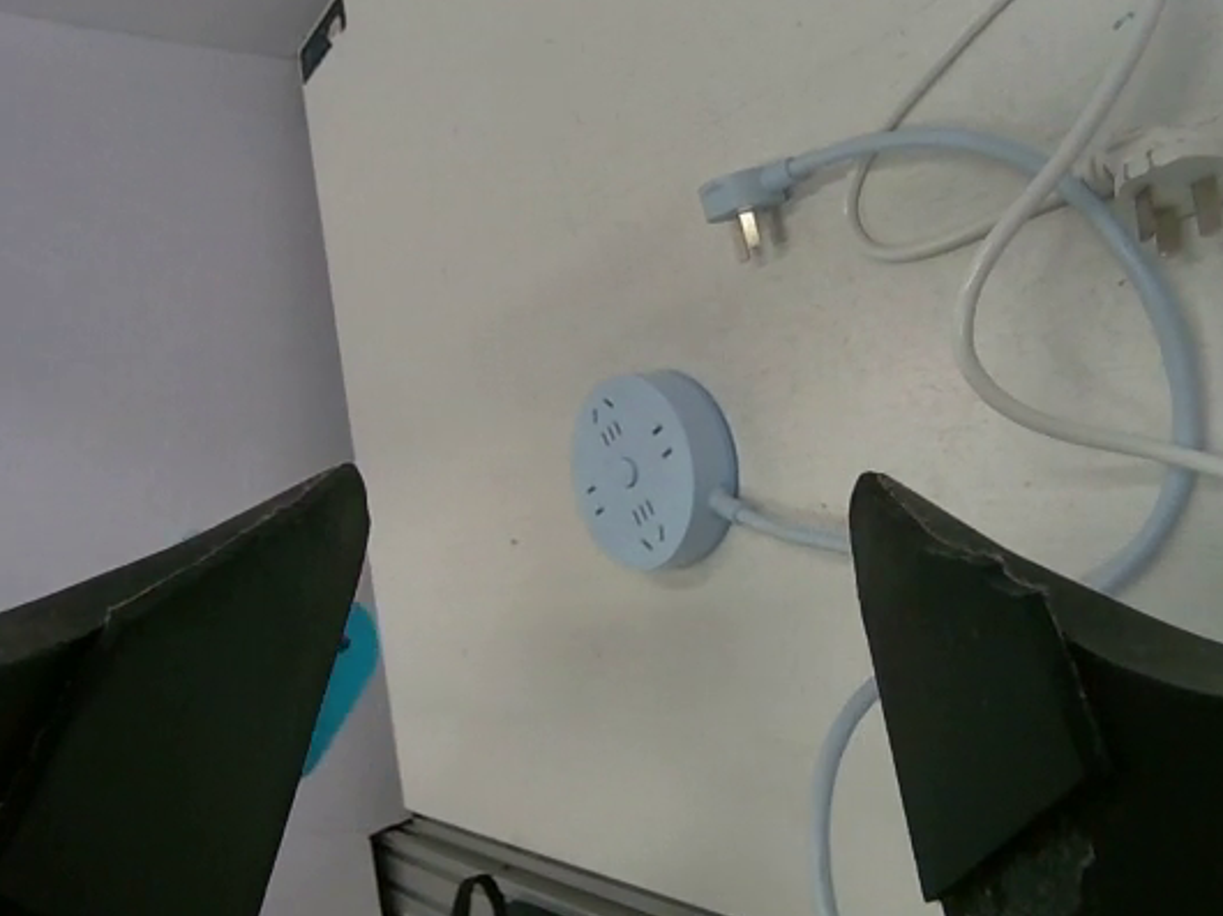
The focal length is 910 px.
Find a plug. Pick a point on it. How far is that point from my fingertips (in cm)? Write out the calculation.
Where the fingertips would meet: at (606, 494), depth ~ 14.9 cm
Plug: at (1164, 174), depth ~ 26.3 cm
Forward = object depth - fingertip depth = 26.3 - 14.9 = 11.4 cm
Right of the fingertips ~ 15.9 cm
Down from the fingertips ~ -8.1 cm
Distance = sqrt(forward**2 + right**2 + down**2) = sqrt(11.4**2 + 15.9**2 + (-8.1)**2) = 21.2 cm
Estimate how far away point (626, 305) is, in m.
0.499
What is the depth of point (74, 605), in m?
0.089
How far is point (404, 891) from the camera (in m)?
0.778
